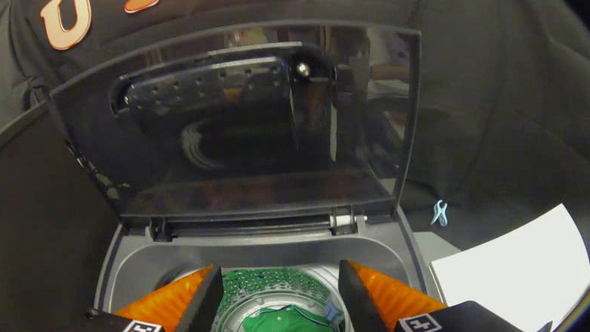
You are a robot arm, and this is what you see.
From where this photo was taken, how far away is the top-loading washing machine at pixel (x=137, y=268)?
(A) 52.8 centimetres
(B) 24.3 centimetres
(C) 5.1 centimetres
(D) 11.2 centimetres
(B) 24.3 centimetres
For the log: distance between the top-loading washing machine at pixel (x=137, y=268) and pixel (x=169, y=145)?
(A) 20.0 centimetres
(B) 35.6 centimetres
(A) 20.0 centimetres
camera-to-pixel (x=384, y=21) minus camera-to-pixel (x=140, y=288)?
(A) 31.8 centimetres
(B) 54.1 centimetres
(A) 31.8 centimetres
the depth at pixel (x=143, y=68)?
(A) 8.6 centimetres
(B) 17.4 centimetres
(B) 17.4 centimetres
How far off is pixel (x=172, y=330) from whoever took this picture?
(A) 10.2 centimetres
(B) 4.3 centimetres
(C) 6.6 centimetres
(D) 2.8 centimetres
(C) 6.6 centimetres
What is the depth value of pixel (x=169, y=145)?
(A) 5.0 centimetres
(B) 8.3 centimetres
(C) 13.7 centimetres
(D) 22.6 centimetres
(D) 22.6 centimetres
